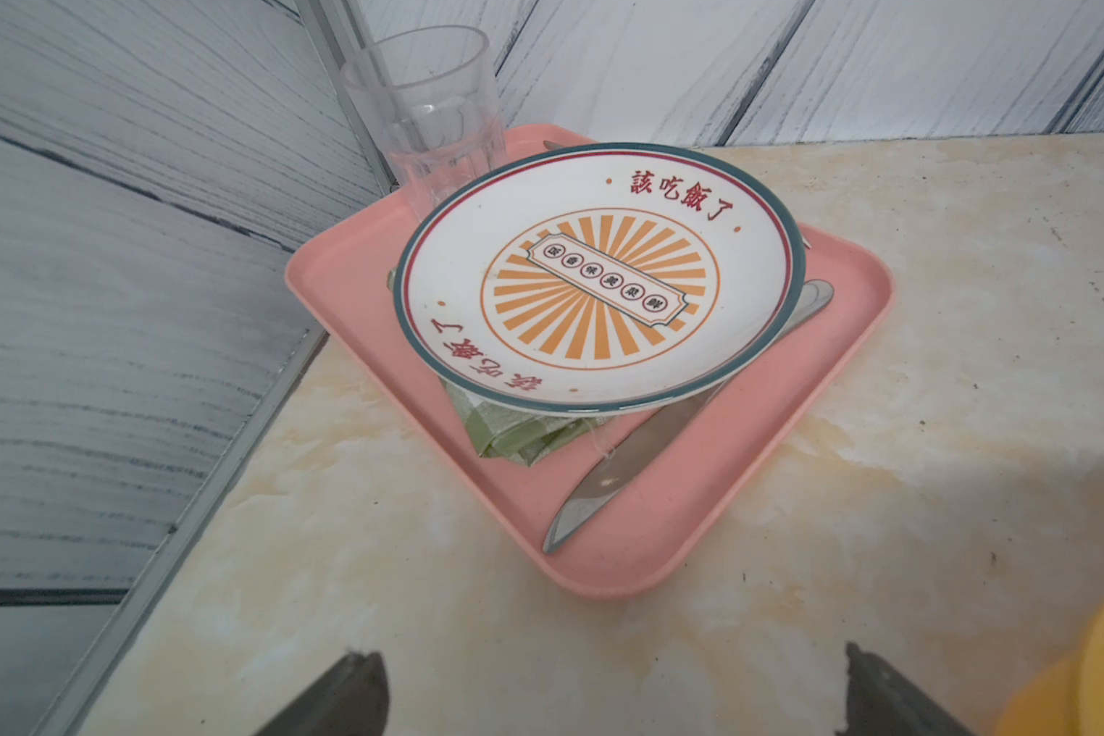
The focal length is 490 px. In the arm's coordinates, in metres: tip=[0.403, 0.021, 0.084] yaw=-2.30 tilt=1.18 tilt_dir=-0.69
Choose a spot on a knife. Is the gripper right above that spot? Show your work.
Knife: at (634, 450)
Spot straight below the gripper: (612, 719)
Error right in the image ≈ 0.013 m
Error up in the image ≈ 0.088 m
Image right, in the arm's axes = (cos(yaw), sin(yaw)) = (cos(-2.30), sin(-2.30)) = (-0.666, -0.746)
Image up, in the arm's axes = (-sin(yaw), cos(yaw)) = (0.746, -0.666)
Move = error right * image right + error up * image up = 0.013 * (-0.666, -0.746) + 0.088 * (0.746, -0.666) = (0.057, -0.068) m
Target = tip + move = (0.403, 0.021) + (0.057, -0.068) = (0.460, -0.047) m
Distance to move = sqrt(0.057^2 + (-0.068)^2) = 0.089 m
Lined up (within 0.02 m)? 0.089 >= 0.02, so no
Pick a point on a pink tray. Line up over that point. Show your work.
Pink tray: at (694, 477)
Spot straight below the gripper: (612, 719)
Error right in the image ≈ 0.036 m
Error up in the image ≈ 0.077 m
Image right, in the arm's axes = (cos(yaw), sin(yaw)) = (cos(-2.30), sin(-2.30)) = (-0.666, -0.746)
Image up, in the arm's axes = (-sin(yaw), cos(yaw)) = (0.746, -0.666)
Move = error right * image right + error up * image up = 0.036 * (-0.666, -0.746) + 0.077 * (0.746, -0.666) = (0.033, -0.078) m
Target = tip + move = (0.403, 0.021) + (0.033, -0.078) = (0.436, -0.057) m
Distance to move = sqrt(0.033^2 + (-0.078)^2) = 0.085 m
Lined up already (within 0.02 m)? 0.085 >= 0.02, so no
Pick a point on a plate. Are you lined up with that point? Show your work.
Plate: at (596, 278)
Spot straight below the gripper: (612, 719)
Error right in the image ≈ -0.001 m
Error up in the image ≈ 0.175 m
Image right, in the arm's axes = (cos(yaw), sin(yaw)) = (cos(-2.30), sin(-2.30)) = (-0.666, -0.746)
Image up, in the arm's axes = (-sin(yaw), cos(yaw)) = (0.746, -0.666)
Move = error right * image right + error up * image up = -0.001 * (-0.666, -0.746) + 0.175 * (0.746, -0.666) = (0.131, -0.116) m
Target = tip + move = (0.403, 0.021) + (0.131, -0.116) = (0.534, -0.095) m
Distance to move = sqrt(0.131^2 + (-0.116)^2) = 0.175 m
Lined up (within 0.02 m)? 0.175 >= 0.02, so no
